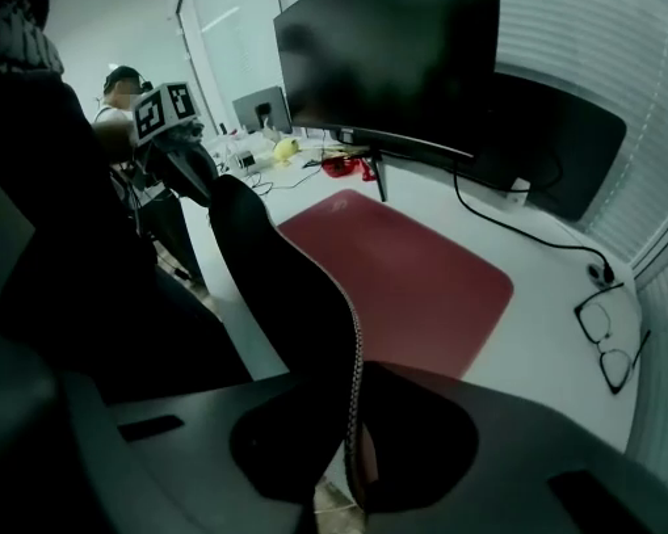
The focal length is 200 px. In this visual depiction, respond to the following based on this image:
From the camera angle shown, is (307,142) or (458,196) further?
(307,142)

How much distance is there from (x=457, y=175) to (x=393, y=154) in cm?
20.4

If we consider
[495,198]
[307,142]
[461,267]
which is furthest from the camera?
[307,142]

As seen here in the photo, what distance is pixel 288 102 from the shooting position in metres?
0.558

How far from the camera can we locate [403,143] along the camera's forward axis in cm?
33.9

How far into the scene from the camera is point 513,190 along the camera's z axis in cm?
31.9

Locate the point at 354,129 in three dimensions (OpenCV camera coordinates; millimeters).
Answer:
(44, -331, 415)

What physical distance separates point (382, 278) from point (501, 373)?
0.686 ft

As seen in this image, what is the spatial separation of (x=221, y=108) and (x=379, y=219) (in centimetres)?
212.6

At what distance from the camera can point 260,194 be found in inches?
20.86

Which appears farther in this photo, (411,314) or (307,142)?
(307,142)

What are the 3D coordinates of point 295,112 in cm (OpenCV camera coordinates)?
(-13.6, -50.8, 55.4)

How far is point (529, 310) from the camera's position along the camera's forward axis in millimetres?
206

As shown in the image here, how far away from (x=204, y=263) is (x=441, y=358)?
1.536 ft

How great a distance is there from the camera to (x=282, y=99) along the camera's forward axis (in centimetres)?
72.8

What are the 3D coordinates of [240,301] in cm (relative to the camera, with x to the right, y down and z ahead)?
(-15.3, 5.5, 31.1)

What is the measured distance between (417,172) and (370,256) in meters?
0.309

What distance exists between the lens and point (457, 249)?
0.294 metres

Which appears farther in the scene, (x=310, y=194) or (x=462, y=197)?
(x=310, y=194)

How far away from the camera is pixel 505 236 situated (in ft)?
0.942

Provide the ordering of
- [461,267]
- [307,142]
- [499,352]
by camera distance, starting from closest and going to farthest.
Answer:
[499,352], [461,267], [307,142]

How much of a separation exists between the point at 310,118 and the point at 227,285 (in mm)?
529

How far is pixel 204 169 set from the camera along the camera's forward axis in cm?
28.2
